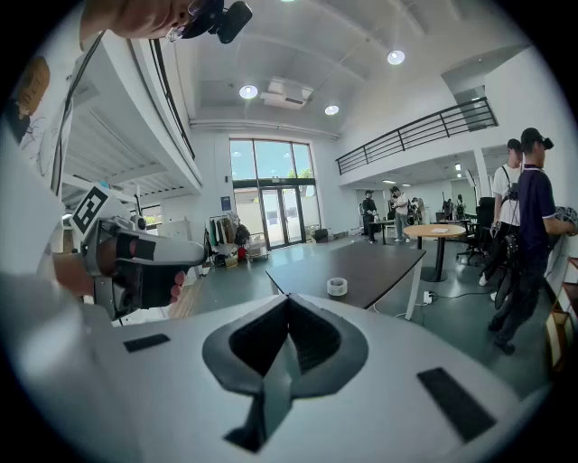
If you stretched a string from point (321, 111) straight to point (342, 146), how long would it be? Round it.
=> About 1.9 m.
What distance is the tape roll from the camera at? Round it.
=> 0.7 m, roughly.
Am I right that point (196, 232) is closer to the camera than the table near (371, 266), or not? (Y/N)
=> N
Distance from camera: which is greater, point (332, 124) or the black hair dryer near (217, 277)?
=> I can't tell, because I don't see any black hair dryer.
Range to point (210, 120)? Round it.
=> It's about 3.6 m away.
